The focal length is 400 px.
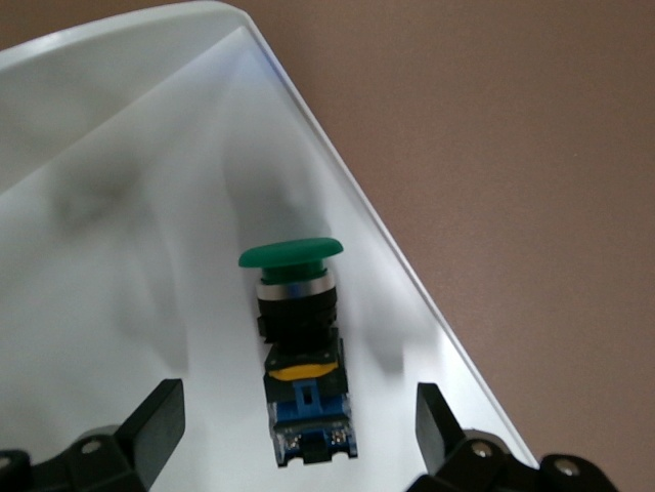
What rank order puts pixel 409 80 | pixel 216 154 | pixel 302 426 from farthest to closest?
1. pixel 409 80
2. pixel 216 154
3. pixel 302 426

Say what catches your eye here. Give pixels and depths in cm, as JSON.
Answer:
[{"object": "button", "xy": [298, 343], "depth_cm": 14.2}]

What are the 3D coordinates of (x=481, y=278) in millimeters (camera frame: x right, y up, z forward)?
(93, -19, 242)

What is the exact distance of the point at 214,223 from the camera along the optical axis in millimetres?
166

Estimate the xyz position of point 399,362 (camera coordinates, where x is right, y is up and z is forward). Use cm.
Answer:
(3.0, -4.9, 17.0)

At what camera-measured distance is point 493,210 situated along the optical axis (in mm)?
238

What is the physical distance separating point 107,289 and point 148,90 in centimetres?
8.5

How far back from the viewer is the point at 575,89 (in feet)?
0.76

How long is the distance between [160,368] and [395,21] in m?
0.22

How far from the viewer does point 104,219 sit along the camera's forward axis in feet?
0.55

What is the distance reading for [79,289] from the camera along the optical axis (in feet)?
0.56

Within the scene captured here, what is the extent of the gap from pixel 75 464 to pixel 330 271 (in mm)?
95

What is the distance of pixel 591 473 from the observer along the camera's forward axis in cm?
9.4

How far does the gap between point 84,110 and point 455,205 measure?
0.19m

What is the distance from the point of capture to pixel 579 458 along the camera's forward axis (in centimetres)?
9.8

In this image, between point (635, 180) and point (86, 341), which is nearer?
point (86, 341)

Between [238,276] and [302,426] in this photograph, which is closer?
[302,426]

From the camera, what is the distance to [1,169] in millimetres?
151
